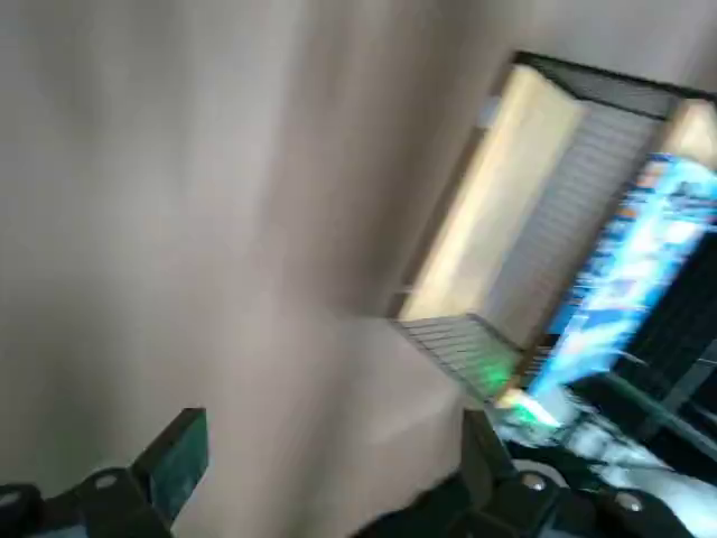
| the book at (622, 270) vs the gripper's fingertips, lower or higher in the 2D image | higher |
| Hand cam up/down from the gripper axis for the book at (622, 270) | up |
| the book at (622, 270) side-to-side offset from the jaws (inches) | right 9.1 |
